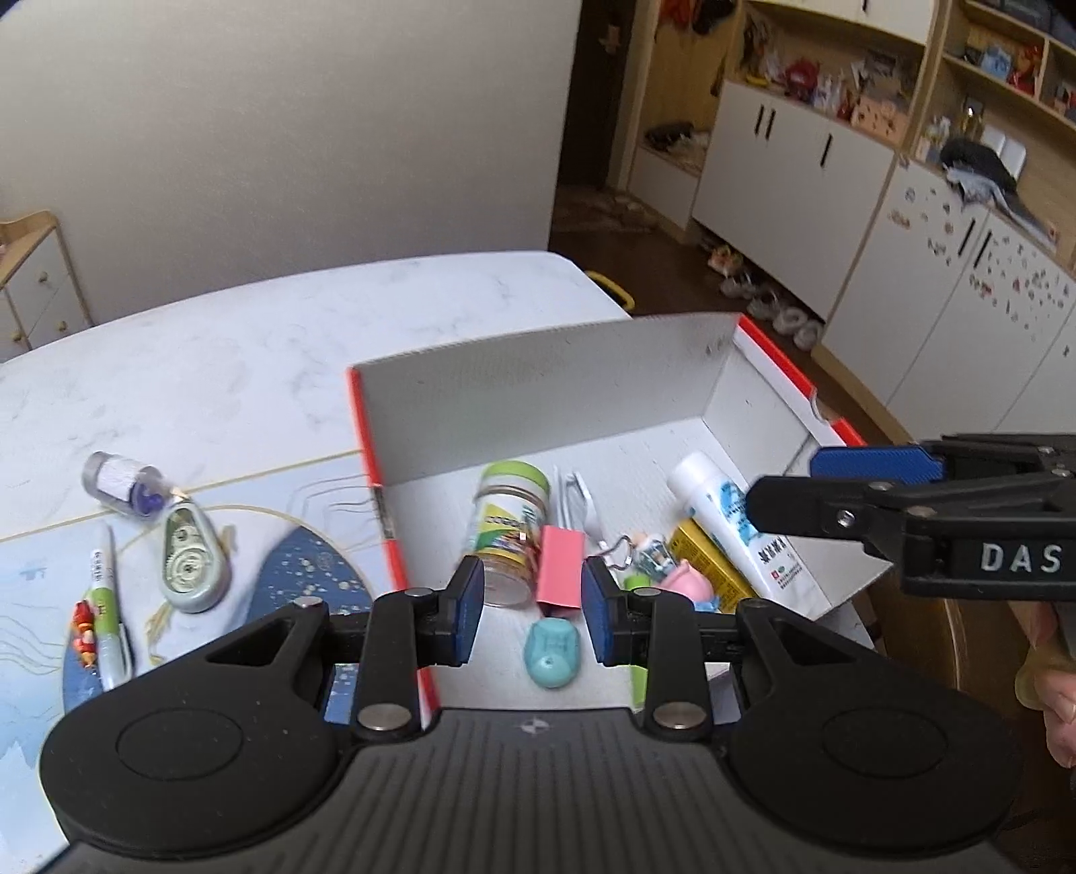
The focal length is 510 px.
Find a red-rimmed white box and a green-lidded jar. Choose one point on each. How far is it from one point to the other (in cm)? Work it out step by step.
Red-rimmed white box: pixel (610, 402), depth ≈ 36.3 cm
Green-lidded jar: pixel (513, 489), depth ≈ 29.0 cm
Difference in the image plane ≈ 8.9 cm
Depth difference = 36.3 - 29.0 = 7.3 cm
Total distance = √(difference in the image plane² + depth difference²) = √(8.9² + 7.3²) = 11.5 cm
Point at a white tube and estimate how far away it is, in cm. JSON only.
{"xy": [711, 496], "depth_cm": 28.1}
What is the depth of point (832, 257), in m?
1.62
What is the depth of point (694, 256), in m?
2.42
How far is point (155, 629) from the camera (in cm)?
23.9
